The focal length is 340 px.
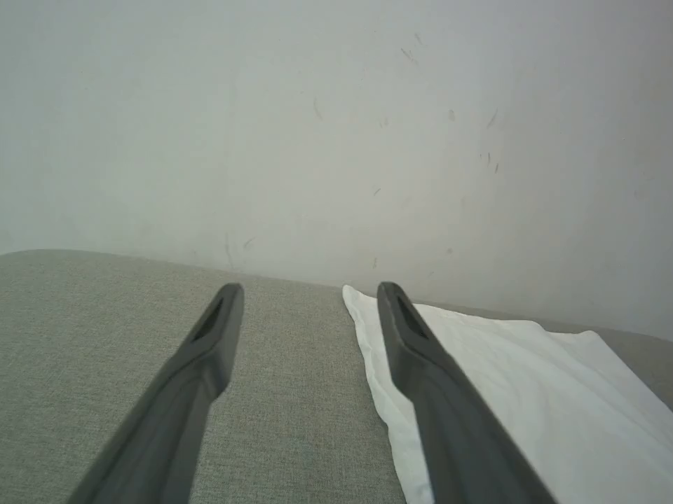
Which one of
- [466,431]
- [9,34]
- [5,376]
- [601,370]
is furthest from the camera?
[9,34]

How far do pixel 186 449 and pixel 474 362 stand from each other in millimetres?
359

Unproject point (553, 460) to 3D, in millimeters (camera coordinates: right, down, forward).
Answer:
(170, 163, 263)

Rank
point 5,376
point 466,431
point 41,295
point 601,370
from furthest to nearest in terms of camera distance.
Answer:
point 601,370 > point 41,295 > point 5,376 > point 466,431

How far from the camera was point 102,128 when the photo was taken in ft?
1.828

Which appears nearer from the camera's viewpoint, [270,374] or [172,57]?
[270,374]

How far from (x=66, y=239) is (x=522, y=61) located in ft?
2.747

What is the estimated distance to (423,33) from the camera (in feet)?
1.700

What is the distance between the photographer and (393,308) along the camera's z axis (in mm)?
92

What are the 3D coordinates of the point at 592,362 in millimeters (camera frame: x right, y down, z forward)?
(322, 140, 433)

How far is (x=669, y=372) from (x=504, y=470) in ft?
1.990

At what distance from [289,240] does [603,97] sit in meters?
0.565

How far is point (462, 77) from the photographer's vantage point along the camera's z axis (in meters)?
0.543

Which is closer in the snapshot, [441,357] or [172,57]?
[441,357]

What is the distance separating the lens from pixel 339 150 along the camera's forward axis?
1.904 ft

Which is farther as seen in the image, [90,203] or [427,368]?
[90,203]

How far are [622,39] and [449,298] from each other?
19.42 inches

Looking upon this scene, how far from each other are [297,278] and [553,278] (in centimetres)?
49.5

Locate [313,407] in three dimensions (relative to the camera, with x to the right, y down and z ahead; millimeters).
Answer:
(-18, 122, 267)

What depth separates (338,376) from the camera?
0.304 metres

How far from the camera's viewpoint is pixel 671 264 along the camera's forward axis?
26.43 inches

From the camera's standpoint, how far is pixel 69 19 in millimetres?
494

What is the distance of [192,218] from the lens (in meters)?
0.620
